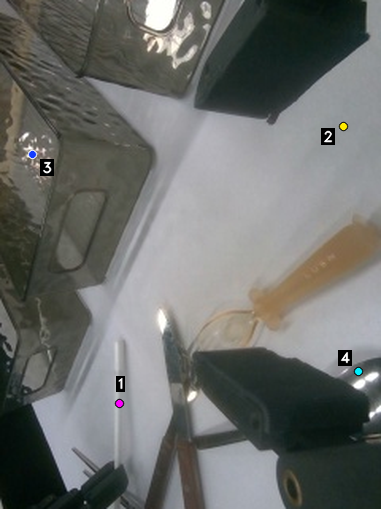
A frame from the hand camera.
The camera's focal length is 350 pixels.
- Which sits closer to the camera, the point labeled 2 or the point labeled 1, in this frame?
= point labeled 2
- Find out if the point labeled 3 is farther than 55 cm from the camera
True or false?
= False.
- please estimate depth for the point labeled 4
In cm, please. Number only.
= 17
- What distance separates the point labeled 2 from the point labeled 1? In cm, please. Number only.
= 31
